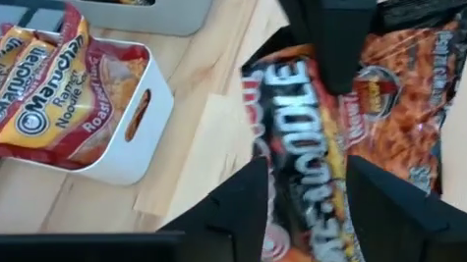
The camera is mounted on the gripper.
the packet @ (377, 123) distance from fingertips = 4.6 cm
